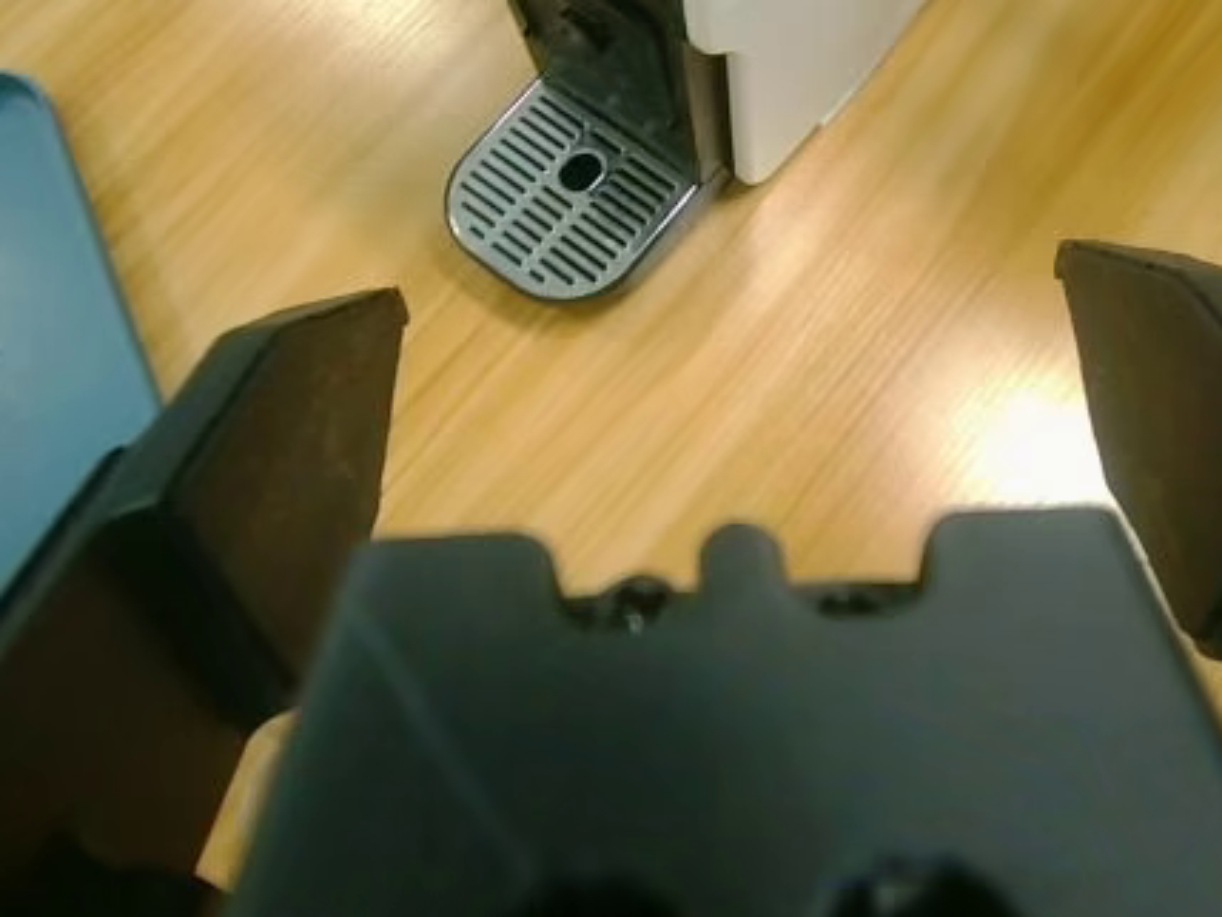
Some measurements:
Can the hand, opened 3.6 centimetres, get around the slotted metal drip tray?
No
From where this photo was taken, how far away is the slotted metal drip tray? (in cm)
32.9
